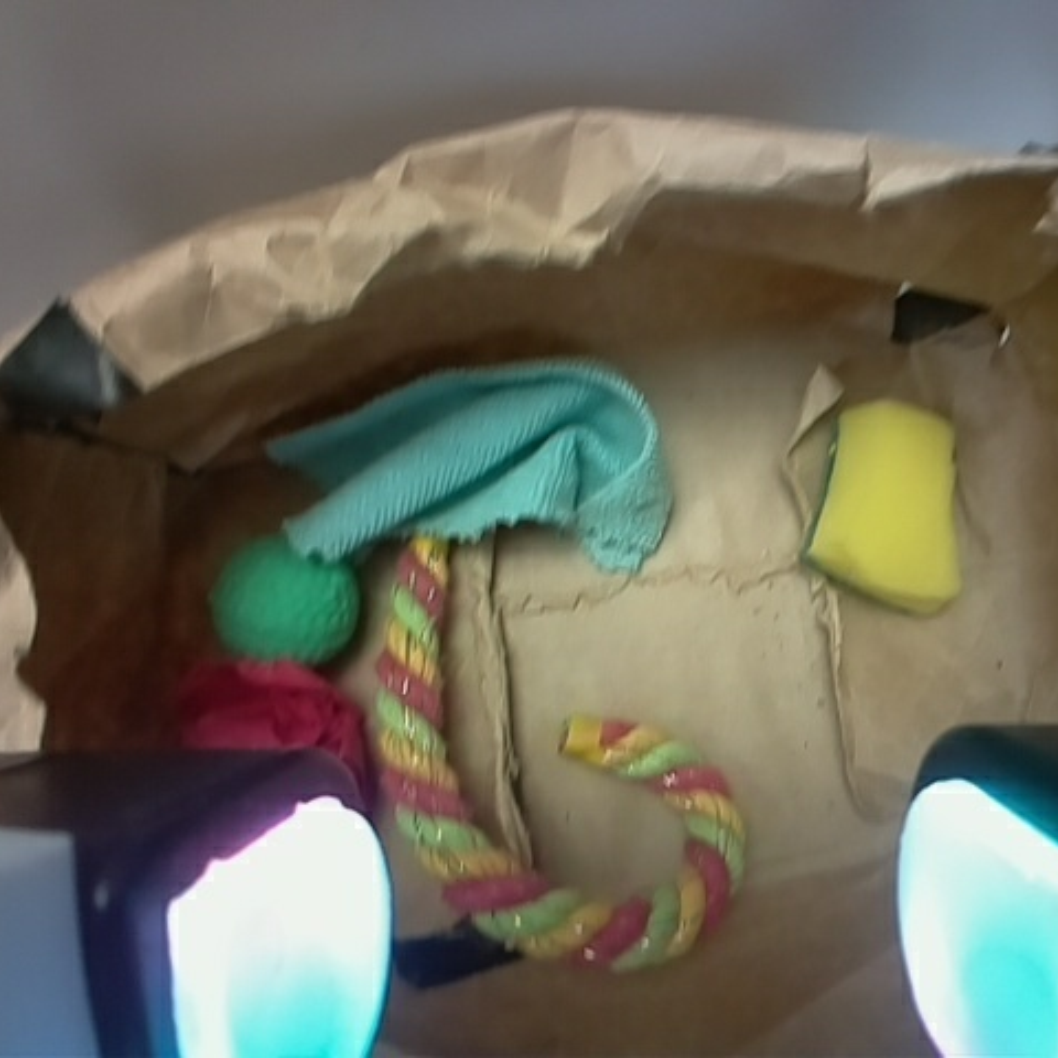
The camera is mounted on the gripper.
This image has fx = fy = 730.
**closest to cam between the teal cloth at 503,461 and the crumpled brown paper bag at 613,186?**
crumpled brown paper bag

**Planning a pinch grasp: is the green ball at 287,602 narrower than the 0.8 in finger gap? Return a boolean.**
False

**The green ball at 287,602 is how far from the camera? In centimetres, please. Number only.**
20.0

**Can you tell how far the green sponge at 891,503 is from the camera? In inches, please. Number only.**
8.3

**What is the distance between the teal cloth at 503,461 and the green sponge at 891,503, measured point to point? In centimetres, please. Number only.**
11.5

